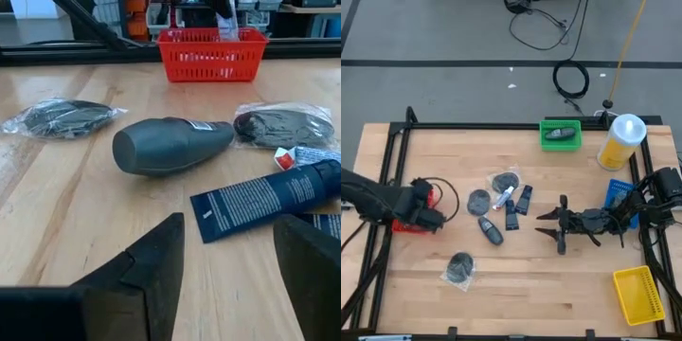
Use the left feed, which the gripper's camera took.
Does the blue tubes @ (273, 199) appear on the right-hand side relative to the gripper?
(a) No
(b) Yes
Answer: (b)
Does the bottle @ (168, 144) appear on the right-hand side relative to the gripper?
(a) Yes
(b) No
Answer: (b)
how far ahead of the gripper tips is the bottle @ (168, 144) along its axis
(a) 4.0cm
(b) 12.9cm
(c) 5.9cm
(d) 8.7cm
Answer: (b)
